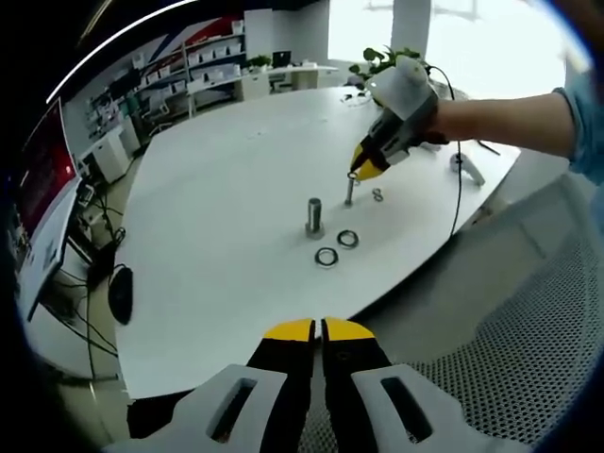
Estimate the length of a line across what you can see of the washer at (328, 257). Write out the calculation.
Physical span ≈ 3.6 cm
Edges: (314, 257), (338, 257)
Span in pixels = 338 − 314 = 24 px
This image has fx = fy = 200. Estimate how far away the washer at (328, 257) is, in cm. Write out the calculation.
Distance = focal length × physical span / span in pixels = 200 × 3.6 / 24 = 30.0 cm
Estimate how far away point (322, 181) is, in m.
0.421
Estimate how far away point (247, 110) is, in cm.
80.5
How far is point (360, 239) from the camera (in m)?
0.325
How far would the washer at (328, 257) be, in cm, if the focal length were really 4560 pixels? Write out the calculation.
Distance = focal length × physical span / span in pixels = 4560 × 3.6 / 24 = 684.0 cm
